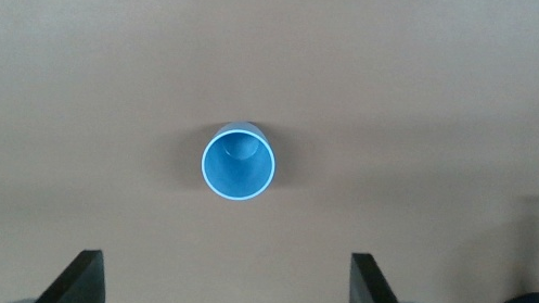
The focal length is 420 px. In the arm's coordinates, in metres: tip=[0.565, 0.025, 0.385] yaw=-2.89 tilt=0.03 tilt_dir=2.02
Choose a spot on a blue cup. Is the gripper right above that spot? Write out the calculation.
Blue cup: at (238, 156)
Where the gripper would land: (245, 113)
Offset right in the image ≈ -0.012 m
Offset up in the image ≈ -0.057 m
Image right, in the arm's axes = (cos(yaw), sin(yaw)) = (cos(-2.89), sin(-2.89)) = (-0.969, -0.249)
Image up, in the arm's axes = (-sin(yaw), cos(yaw)) = (0.249, -0.969)
Move = offset right × image right + offset up × image up = -0.012 × (-0.969, -0.249) + (-0.057) × (0.249, -0.969) = (-0.003, 0.058) m
New position = tip + move = (0.565, 0.025) + (-0.003, 0.058) = (0.562, 0.083) m
Length of the move = √((-0.003)² + 0.058²) = 0.058 m
Lined up (within 0.02 m)? 0.058 ≥ 0.02, so no
